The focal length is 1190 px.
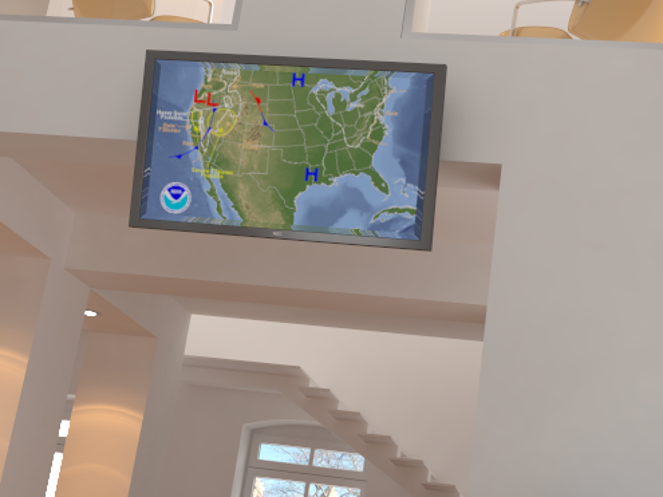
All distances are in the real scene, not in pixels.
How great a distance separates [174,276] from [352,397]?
398 centimetres

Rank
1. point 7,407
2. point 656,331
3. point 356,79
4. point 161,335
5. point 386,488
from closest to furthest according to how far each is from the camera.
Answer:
point 656,331
point 356,79
point 7,407
point 161,335
point 386,488

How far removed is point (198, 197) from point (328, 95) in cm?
75

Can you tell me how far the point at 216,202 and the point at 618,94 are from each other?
186cm

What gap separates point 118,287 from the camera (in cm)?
855

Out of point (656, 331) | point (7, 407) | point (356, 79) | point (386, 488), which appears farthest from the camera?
point (386, 488)

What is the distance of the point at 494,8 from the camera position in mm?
5523

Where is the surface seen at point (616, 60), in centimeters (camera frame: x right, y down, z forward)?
(129, -85, 530)

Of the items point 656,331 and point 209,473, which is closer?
point 656,331

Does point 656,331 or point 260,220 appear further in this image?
point 260,220

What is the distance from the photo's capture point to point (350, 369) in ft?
38.4

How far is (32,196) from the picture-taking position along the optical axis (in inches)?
304

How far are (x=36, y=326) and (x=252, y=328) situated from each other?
4.28 m

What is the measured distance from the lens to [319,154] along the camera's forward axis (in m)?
5.26

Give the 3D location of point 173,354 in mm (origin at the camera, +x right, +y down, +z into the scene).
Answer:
(-1387, 928, 10516)

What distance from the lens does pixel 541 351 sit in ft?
16.3

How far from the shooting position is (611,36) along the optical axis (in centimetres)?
537

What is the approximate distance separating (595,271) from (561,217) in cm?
28

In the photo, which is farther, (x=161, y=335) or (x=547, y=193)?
(x=161, y=335)

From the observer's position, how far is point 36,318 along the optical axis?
312 inches

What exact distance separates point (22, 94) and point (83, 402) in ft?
15.6

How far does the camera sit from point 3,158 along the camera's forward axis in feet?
24.0

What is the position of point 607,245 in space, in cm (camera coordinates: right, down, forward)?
(118, -1, 505)
